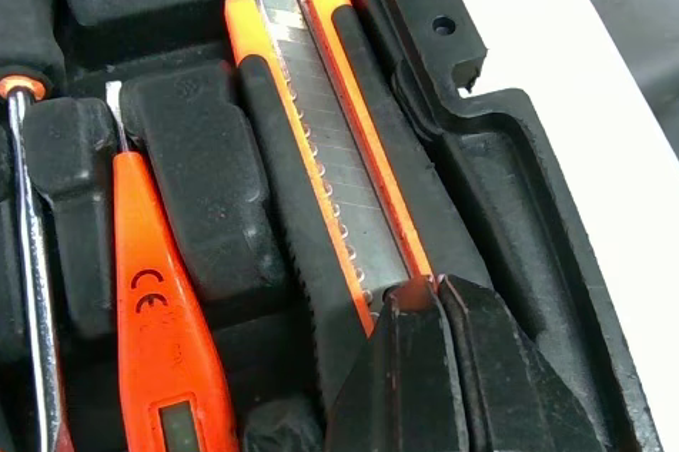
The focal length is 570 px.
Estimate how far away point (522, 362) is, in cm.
7.2
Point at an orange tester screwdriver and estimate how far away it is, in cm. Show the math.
Position in the image: (164, 392)
Opposite edges: (119, 350), (210, 333)
Size in the image = √((210 − 119)² + (350 − 333)²) = 93 px
Real size ≈ 1.4 cm
Depth = focal length × real size / size in the image = 570 × 1.4 / 93 = 8.6 cm
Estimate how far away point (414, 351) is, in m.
0.07
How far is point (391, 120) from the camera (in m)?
0.11
